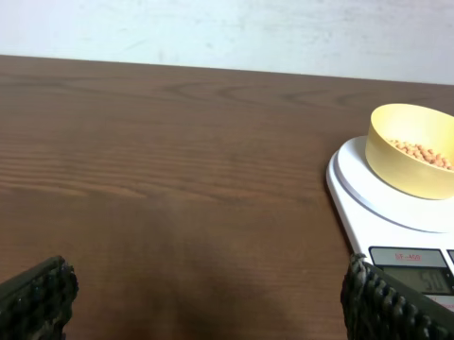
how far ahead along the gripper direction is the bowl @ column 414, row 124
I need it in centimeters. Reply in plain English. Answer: Looking down the gripper's axis, the fingertips are behind the bowl @ column 414, row 124 by 26.3 centimeters.
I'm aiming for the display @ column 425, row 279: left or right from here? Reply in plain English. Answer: Relative to the gripper, the display @ column 425, row 279 is on the right.
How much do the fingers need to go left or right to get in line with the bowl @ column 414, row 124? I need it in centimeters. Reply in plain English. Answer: Laterally, the bowl @ column 414, row 124 lies away from the gripper tips by 22.9 centimeters right.
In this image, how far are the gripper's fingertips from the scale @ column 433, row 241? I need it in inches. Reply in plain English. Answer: The Euclidean distance from the gripper fingertips to the scale @ column 433, row 241 is 10.7 inches.
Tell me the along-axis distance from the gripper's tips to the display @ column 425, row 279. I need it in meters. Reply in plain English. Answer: The along-axis distance from the fingertips to the display @ column 425, row 279 works out to 0.116 meters.
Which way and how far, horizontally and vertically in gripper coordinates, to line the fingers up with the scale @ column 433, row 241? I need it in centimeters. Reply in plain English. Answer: The in-plane displacement from the gripper axis to the scale @ column 433, row 241 amounts to 20.1 centimeters right and 10.7 centimeters down.
